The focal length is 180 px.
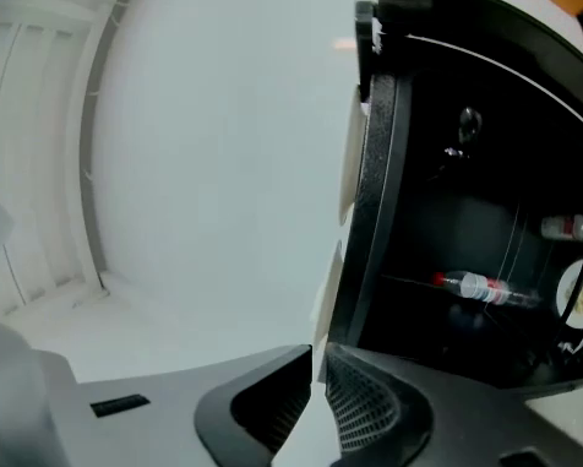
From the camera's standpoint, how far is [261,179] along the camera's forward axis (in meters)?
0.533

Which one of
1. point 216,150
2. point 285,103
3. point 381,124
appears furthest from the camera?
point 216,150

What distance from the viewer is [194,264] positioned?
69.7cm

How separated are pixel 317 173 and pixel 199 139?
1.414 feet

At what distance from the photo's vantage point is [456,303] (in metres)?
0.318

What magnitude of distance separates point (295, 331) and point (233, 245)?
365 mm

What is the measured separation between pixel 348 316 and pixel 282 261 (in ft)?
1.400

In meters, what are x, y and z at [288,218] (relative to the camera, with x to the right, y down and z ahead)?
(-0.009, -0.042, 0.529)

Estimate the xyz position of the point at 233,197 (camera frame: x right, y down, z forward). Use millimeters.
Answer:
(-182, -112, 578)

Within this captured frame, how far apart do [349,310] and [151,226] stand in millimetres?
921

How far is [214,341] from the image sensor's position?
2.472 ft

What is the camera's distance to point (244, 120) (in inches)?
20.26

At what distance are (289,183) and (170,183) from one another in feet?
1.623

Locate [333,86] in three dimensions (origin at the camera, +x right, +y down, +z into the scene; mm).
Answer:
(97, -383, 411)

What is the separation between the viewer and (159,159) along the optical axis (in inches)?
26.54

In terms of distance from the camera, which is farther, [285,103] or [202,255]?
[202,255]

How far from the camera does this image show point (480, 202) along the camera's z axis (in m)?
0.304

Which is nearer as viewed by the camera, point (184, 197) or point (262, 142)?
point (262, 142)

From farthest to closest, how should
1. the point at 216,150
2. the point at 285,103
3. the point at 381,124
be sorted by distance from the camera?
the point at 216,150
the point at 285,103
the point at 381,124

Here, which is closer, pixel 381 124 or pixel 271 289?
pixel 381 124

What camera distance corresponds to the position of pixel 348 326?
14.6cm

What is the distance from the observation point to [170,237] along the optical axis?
718 millimetres

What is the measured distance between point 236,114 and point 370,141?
1.757 feet
